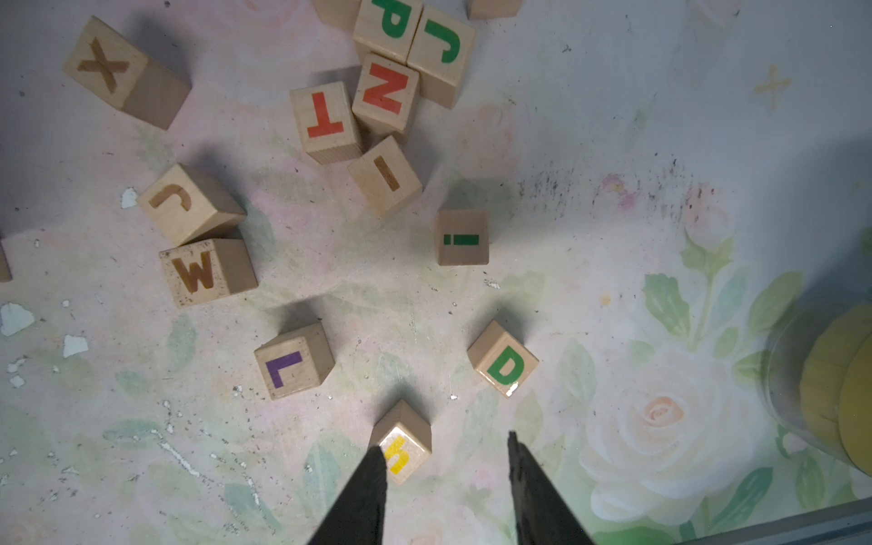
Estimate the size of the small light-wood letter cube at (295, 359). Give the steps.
True span: about 3.2 cm
Endpoints: (286, 333), (305, 389)
Span in pixels = sqrt((305 - 286)^2 + (389 - 333)^2) = 59 px
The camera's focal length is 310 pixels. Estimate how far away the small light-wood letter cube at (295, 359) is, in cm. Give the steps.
Distance = focal length * true span / span in pixels = 310 * 3.2 / 59 = 16.8 cm
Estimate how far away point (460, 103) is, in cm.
19.4
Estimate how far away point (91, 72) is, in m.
0.151
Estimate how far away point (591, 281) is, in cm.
21.4
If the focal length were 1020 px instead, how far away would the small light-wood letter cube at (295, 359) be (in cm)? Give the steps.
Distance = focal length * true span / span in pixels = 1020 * 3.2 / 59 = 55.3 cm
